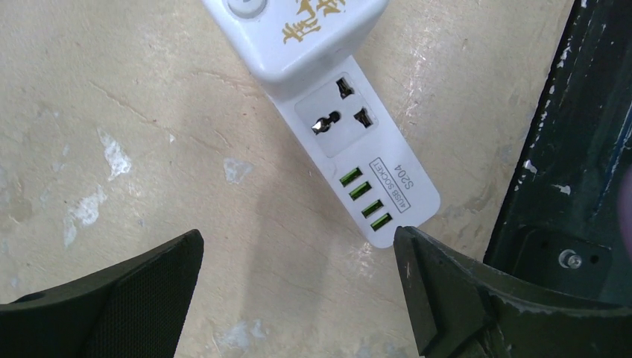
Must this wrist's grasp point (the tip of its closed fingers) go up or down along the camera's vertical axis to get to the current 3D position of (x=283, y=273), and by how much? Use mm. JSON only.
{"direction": "down", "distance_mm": 35}

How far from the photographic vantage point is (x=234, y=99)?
19.2 cm

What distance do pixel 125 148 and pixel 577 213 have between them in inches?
11.87

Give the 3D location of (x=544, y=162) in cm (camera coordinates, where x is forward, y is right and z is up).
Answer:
(21.7, 15.3, 1.3)

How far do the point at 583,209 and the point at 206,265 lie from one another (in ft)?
0.86

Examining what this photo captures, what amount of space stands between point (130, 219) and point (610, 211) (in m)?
0.32

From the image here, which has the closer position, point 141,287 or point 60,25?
point 141,287

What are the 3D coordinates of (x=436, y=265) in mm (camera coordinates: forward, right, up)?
(101, 36, -27)

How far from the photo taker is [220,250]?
202 mm

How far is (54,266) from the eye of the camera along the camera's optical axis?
19.2 cm

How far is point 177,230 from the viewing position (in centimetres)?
19.7

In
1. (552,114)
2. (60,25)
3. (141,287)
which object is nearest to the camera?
(141,287)

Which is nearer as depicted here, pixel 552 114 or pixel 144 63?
pixel 144 63

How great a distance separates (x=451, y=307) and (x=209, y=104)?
0.17m

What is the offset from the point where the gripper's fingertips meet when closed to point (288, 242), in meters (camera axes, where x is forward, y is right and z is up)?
(0.058, -0.013, -0.015)

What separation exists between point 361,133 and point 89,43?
0.16m

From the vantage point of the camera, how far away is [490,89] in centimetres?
21.0

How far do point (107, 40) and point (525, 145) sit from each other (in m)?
0.27

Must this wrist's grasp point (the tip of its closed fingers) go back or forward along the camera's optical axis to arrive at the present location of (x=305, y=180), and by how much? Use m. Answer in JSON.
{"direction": "forward", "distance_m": 0.055}

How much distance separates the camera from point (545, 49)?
210 mm

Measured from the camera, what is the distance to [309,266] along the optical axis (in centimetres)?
21.0

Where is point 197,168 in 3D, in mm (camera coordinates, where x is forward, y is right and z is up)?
(195, -75, 8)

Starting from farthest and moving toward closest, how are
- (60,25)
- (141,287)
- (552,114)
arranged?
(552,114), (60,25), (141,287)

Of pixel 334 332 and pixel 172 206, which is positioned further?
pixel 334 332

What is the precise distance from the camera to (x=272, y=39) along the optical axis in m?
0.10

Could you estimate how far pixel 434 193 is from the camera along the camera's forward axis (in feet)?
0.59

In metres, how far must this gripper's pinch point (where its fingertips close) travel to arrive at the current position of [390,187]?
0.06
